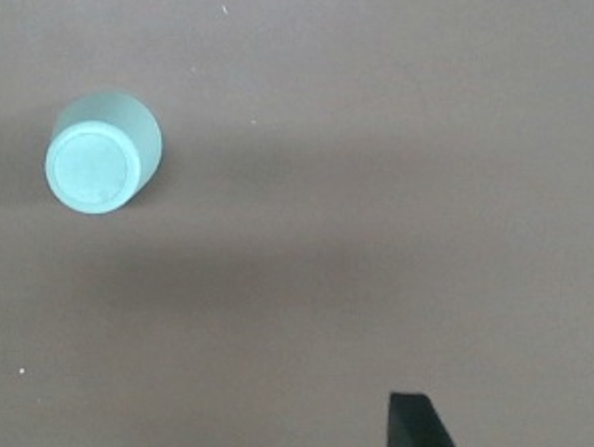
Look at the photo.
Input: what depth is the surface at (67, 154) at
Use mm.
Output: 443 mm
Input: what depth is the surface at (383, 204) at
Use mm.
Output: 567 mm
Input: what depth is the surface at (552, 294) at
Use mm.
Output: 602 mm
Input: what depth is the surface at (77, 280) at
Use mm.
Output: 553 mm
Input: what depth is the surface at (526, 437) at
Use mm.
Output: 632 mm
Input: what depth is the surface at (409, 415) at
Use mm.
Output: 145 mm
